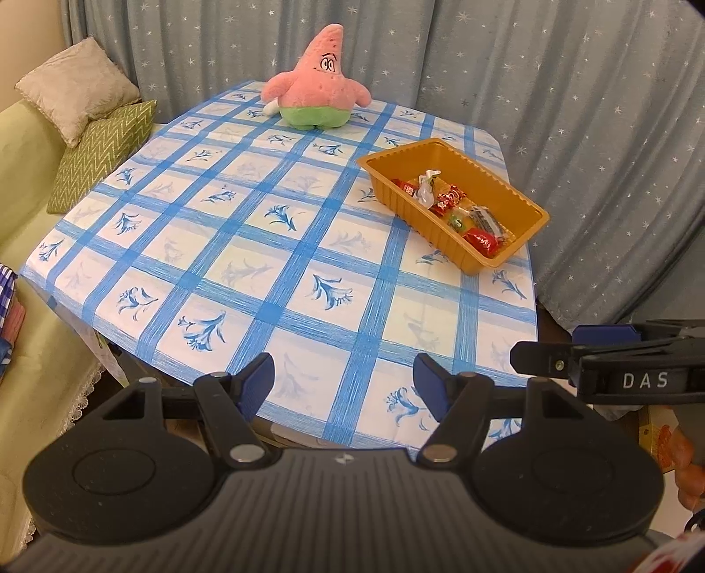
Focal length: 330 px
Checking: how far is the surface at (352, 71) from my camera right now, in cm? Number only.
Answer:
89.1
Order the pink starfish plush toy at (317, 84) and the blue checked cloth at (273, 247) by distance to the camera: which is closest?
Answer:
blue checked cloth
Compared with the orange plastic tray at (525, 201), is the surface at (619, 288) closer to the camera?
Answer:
no
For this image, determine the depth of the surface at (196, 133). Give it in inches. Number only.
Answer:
25.1
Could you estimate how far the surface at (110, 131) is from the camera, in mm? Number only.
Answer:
826
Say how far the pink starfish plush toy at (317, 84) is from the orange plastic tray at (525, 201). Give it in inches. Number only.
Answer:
17.8
